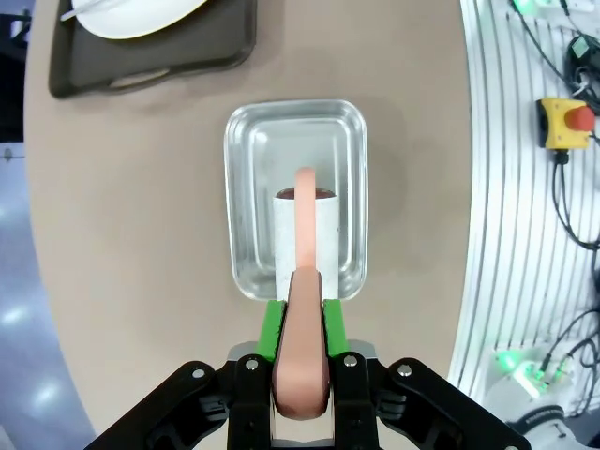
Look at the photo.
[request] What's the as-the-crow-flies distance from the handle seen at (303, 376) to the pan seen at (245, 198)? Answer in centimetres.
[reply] 23.1
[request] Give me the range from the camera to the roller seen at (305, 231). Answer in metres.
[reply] 0.182
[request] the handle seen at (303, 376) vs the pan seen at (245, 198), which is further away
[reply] pan
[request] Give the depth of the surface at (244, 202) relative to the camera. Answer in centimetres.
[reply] 31.3
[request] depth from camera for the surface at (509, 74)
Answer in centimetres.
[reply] 42.9
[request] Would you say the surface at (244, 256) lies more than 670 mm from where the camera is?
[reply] nope
